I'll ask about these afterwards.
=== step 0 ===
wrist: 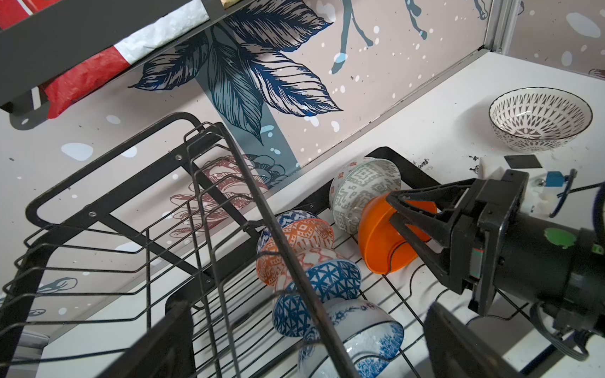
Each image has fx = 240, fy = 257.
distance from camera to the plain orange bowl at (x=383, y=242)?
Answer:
30.3 cm
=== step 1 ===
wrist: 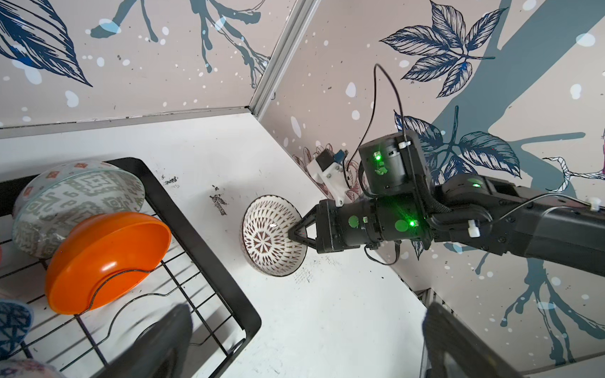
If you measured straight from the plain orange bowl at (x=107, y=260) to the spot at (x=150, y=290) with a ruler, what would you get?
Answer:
6.9 cm
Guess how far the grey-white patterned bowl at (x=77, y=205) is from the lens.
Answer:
31.3 cm
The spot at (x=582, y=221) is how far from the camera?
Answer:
20.9 cm
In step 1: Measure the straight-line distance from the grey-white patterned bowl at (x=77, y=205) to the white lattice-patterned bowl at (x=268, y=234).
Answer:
25.3 cm
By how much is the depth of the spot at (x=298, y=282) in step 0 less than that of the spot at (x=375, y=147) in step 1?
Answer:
15.5 cm
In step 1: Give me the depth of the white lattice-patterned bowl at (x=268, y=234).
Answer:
39.2 cm
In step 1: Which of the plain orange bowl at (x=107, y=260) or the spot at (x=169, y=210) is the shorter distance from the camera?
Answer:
the plain orange bowl at (x=107, y=260)
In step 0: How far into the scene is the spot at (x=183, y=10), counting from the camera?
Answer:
19.7 cm
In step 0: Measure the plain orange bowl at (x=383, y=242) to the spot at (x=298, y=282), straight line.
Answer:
20.8 cm
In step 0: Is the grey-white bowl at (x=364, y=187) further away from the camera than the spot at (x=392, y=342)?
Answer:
yes
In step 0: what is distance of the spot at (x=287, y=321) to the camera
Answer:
26.4 cm
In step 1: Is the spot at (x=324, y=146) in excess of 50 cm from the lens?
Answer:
yes
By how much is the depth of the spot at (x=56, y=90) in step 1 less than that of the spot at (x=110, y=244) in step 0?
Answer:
8.5 cm
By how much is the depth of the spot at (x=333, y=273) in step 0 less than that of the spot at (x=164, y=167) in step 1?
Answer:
17.6 cm
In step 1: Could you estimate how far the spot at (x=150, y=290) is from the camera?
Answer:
32.3 cm
